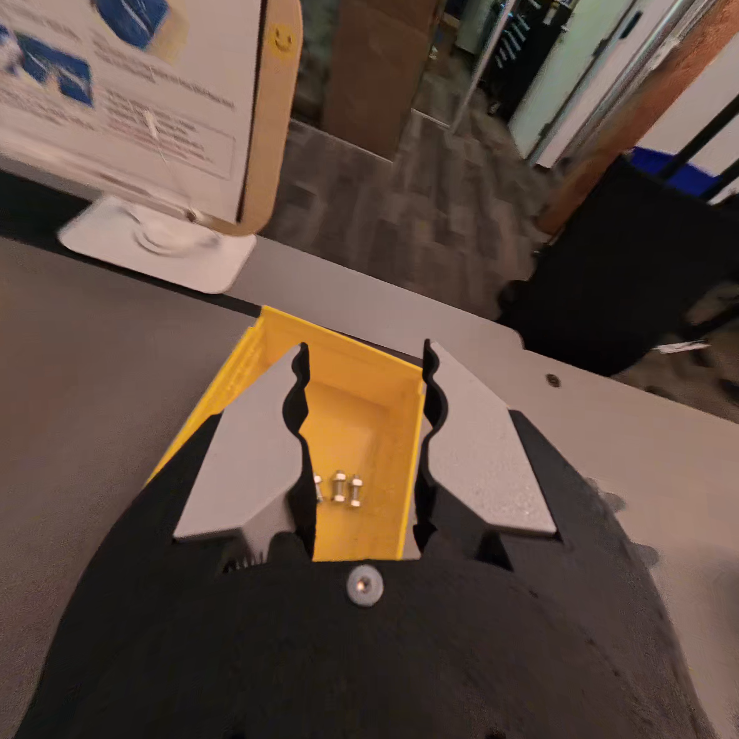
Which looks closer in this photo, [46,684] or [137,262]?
[46,684]

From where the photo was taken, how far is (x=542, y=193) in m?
3.123

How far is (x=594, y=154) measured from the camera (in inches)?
85.14

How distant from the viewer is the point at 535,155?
3328mm

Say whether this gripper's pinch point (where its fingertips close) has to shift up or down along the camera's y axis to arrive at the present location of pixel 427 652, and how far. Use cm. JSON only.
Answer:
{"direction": "down", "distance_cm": 5.3}

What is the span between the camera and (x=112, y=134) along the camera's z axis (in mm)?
311

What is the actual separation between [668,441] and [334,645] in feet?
3.034

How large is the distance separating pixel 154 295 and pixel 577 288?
33.13 inches

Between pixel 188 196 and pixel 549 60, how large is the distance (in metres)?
4.877

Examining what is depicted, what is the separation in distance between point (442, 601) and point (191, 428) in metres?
0.281

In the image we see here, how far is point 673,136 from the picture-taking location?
11.341ft

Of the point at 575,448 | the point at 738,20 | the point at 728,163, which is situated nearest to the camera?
the point at 575,448

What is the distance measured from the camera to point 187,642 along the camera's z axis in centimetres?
4.4

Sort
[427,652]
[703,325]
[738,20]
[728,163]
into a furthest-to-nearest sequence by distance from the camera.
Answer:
[728,163] > [703,325] > [738,20] > [427,652]

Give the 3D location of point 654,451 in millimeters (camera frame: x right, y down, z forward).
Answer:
(599, 172, 651)

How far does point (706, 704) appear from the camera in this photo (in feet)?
1.386

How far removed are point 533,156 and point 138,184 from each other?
418.6 cm

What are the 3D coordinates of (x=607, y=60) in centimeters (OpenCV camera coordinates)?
(204.6, -265.8, 266.8)

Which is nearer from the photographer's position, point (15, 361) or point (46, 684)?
point (46, 684)

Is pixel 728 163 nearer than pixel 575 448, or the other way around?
pixel 575 448

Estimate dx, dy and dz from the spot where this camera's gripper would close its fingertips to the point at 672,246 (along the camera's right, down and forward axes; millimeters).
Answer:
(656, -253, 516)

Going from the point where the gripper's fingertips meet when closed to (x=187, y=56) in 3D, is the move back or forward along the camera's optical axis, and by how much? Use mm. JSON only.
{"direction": "forward", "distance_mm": 125}

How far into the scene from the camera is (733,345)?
269.7 centimetres

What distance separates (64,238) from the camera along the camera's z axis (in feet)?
1.405

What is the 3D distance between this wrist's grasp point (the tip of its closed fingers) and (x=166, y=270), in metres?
0.444

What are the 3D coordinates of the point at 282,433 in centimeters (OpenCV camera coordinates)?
(-2.4, 1.7, 8.5)

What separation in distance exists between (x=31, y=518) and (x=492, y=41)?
159.33 inches
